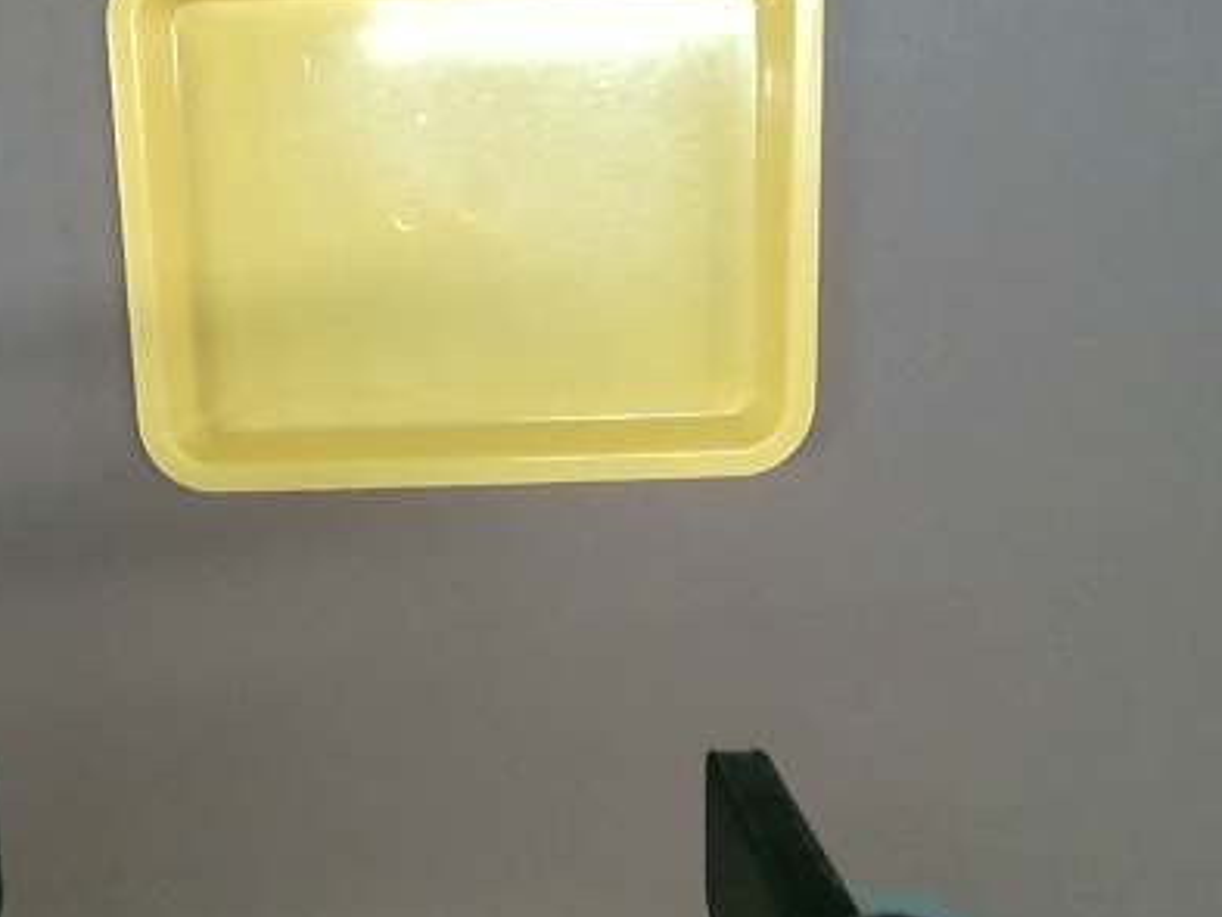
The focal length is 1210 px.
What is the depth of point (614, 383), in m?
0.613
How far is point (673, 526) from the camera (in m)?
0.624
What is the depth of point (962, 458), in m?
0.614
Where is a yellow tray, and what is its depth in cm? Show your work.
Location: (471, 194)
Edge pixels: (125, 220), (815, 195)
Span in the image = √((815 − 125)² + (220 − 195)²) = 690 px
True span ≈ 32.8 cm
Distance = focal length × true span ÷ span in the image = 1210 × 32.8 ÷ 690 = 57.5 cm
